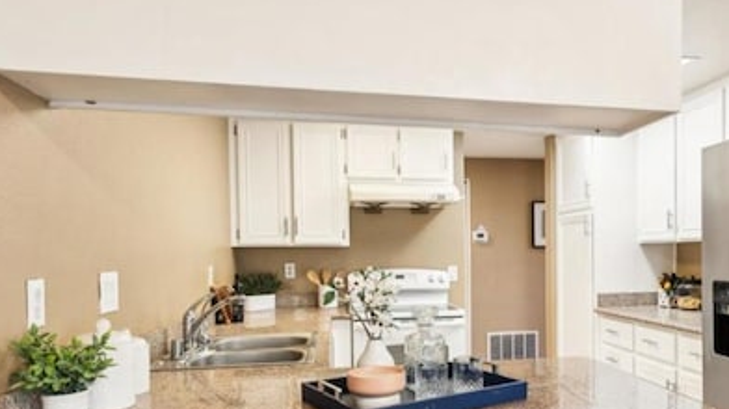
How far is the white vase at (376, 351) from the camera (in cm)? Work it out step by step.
Edges: (357, 360), (395, 360)
Physical size: about 10.0 cm
Size in the image = 395 - 357 = 38 px
Focal length: about 600 px
Distance from the camera = focal length * physical size / size in the image = 600 * 10.0 / 38 = 157.9 cm
